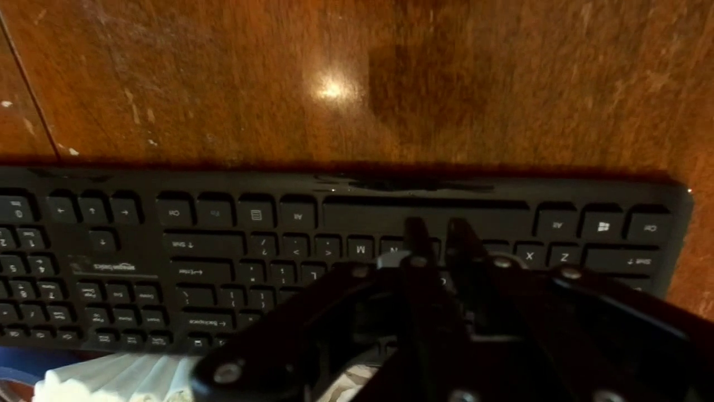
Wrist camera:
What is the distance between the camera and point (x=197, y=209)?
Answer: 24 centimeters
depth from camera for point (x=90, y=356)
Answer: 31 centimeters
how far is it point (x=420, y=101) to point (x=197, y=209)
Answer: 14 centimeters
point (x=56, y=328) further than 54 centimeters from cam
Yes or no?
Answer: No
